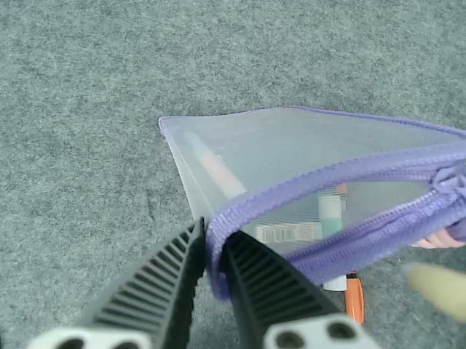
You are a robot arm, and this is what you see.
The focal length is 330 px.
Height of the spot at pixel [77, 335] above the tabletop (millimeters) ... 208
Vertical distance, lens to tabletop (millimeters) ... 291
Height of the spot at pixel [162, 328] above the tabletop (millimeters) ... 207
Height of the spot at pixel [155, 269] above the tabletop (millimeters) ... 187
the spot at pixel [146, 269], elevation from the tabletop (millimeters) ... 186
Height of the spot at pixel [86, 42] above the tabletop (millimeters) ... 0
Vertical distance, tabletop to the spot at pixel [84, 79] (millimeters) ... 0
